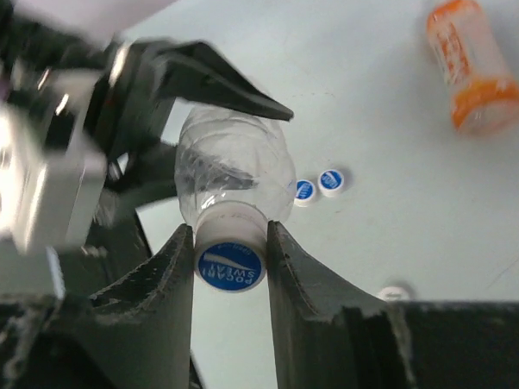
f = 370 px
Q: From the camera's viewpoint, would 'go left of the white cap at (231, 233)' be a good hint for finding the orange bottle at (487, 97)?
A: No.
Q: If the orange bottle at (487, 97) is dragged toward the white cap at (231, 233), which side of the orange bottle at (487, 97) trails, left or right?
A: Right.
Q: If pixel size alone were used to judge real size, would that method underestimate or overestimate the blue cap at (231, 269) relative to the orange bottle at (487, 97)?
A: Overestimate.
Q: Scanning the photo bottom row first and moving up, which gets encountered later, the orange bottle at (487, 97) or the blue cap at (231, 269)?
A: The orange bottle.
